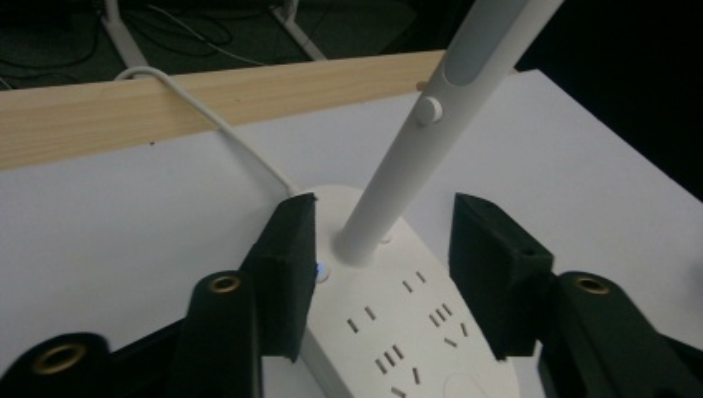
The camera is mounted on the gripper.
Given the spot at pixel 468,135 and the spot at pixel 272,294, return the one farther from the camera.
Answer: The spot at pixel 468,135
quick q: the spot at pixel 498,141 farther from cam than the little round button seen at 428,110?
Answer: Yes
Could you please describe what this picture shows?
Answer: A black robotic gripper is positioned over a white power strip with a tall white post and a cable, resting on a white surface with a light wooden edge behind it.
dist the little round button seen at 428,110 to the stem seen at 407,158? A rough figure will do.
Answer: 25mm
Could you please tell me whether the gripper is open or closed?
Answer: It is open.
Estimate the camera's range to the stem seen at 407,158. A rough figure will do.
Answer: 148mm
